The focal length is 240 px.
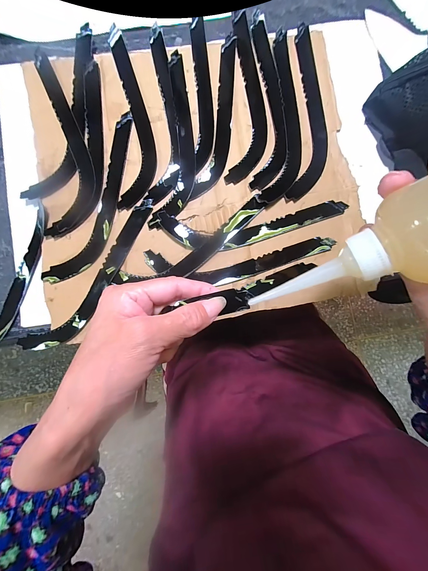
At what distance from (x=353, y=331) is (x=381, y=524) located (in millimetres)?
998

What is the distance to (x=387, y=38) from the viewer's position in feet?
1.003

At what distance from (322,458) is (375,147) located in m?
0.359

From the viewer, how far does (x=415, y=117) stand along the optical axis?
25.8 cm

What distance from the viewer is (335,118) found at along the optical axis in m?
0.293

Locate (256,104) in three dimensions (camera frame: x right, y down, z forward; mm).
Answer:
(52, -218, 293)

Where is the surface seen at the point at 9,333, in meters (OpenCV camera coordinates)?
(-0.235, 0.055, 0.279)

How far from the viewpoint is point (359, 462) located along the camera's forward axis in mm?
233

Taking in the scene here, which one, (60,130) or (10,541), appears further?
(60,130)

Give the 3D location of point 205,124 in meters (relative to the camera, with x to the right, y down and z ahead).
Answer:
(-0.010, -0.193, 0.290)

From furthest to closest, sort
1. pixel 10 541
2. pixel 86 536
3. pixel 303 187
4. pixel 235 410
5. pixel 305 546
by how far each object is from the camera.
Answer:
1. pixel 86 536
2. pixel 235 410
3. pixel 303 187
4. pixel 305 546
5. pixel 10 541

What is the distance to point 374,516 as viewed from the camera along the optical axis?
0.188 metres

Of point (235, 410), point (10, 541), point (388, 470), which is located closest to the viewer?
point (10, 541)

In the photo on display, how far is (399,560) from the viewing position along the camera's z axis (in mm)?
163

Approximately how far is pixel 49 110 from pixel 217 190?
0.721 ft

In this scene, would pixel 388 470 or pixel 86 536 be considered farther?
pixel 86 536

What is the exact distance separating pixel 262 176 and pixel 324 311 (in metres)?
0.919

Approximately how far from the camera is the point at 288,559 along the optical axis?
17.7cm

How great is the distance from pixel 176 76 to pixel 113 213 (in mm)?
184

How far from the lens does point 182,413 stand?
1.156ft

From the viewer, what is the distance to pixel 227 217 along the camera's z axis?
0.282m

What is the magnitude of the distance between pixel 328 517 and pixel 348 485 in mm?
34
